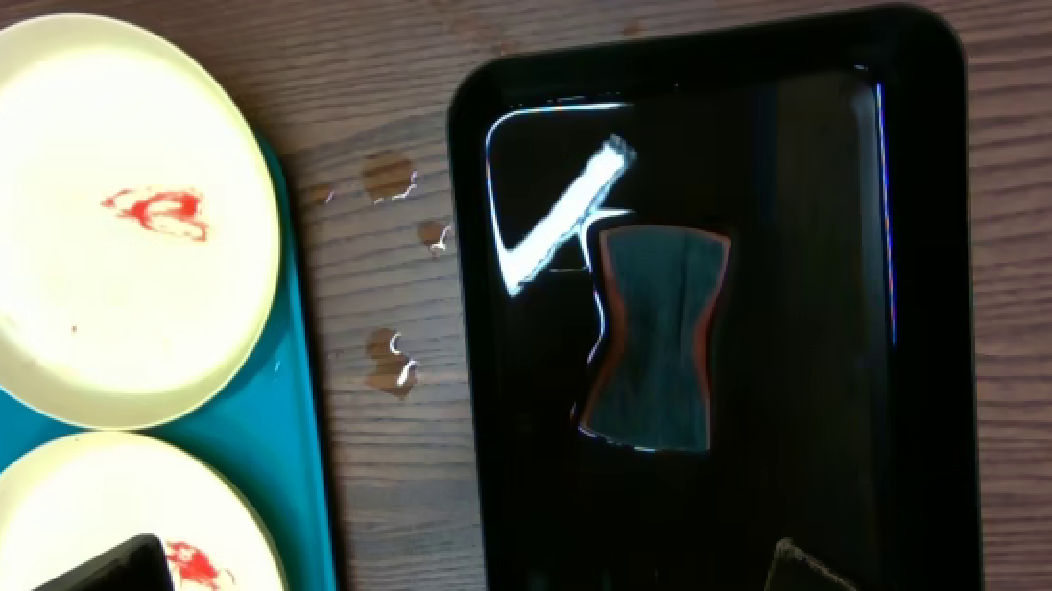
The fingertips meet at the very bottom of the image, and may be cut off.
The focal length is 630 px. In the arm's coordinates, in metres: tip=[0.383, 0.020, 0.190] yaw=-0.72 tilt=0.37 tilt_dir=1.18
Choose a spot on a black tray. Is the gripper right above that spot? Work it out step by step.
Black tray: at (932, 231)
Spot straight below the gripper: (518, 386)
Gap right in the picture ≈ 0.160 m
Gap up in the picture ≈ 0.067 m
Picture right, in the arm's axes = (cos(yaw), sin(yaw)) = (cos(-0.72), sin(-0.72)) = (0.752, -0.659)
Picture up, in the arm's axes = (-sin(yaw), cos(yaw)) = (0.659, 0.752)
Move = gap right × picture right + gap up × picture up = 0.160 × (0.752, -0.659) + 0.067 × (0.659, 0.752) = (0.164, -0.055) m
New position = tip + move = (0.383, 0.020) + (0.164, -0.055) = (0.547, -0.035) m
Distance to move = √(0.164² + (-0.055)²) = 0.173 m
Lined up (within 0.02 m)? 0.173 ≥ 0.02, so no
